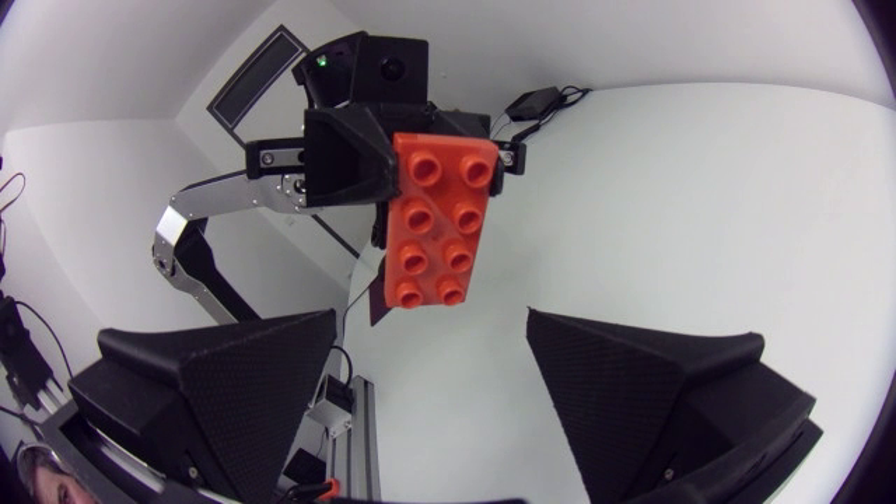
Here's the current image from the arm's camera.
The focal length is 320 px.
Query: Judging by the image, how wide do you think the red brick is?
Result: around 1.2 inches
